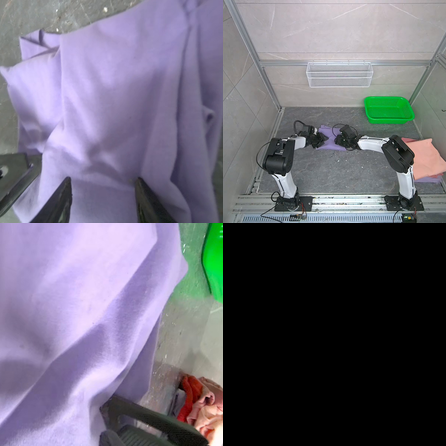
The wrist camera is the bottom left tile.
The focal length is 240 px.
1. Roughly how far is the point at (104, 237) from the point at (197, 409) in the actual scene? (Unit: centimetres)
49.6 centimetres
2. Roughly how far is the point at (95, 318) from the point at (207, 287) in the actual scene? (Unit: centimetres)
49.1 centimetres
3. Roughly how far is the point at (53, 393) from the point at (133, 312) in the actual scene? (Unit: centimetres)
6.1 centimetres
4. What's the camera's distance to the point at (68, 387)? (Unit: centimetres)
11.4 centimetres
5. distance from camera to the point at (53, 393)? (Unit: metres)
0.110 metres
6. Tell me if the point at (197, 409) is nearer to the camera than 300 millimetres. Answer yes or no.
no
